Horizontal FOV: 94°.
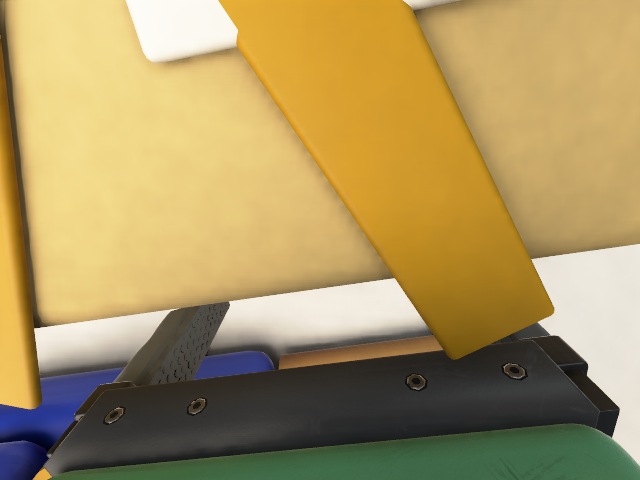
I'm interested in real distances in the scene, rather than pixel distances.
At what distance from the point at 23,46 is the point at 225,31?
3.1 centimetres

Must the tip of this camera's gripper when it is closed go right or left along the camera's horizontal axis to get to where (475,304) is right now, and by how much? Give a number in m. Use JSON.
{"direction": "right", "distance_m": 0.027}

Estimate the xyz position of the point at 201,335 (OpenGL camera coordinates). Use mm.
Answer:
(-54, -43, -135)

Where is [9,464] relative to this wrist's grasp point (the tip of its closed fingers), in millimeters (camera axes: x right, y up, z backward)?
(-206, -127, -33)

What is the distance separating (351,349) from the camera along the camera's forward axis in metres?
0.238

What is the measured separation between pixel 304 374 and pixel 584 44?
79 mm

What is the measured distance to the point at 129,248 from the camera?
0.056 m

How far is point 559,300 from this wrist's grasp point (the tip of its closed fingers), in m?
0.199

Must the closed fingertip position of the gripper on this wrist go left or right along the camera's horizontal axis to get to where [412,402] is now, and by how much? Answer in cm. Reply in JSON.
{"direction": "right", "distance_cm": 1.7}

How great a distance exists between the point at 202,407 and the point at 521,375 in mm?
70

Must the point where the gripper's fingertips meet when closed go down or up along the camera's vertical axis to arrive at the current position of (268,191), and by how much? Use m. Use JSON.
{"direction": "up", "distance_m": 0.029}

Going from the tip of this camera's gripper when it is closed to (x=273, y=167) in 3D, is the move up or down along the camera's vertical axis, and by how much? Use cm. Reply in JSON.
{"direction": "up", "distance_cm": 3.2}

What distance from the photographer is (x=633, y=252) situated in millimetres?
217

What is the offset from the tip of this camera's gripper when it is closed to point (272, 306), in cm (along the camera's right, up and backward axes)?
(-4.0, -3.3, -7.6)

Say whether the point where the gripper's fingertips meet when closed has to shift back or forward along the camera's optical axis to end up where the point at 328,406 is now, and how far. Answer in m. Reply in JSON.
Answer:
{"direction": "back", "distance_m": 0.100}

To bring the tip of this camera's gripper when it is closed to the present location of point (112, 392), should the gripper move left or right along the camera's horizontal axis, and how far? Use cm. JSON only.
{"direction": "left", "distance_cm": 5.6}

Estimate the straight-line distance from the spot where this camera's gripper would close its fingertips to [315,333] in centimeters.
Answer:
10.3

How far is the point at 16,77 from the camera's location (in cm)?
4.5

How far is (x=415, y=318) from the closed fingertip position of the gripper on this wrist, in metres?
0.117

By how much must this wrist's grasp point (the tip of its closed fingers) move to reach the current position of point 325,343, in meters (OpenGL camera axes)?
(0.003, -0.067, -0.089)
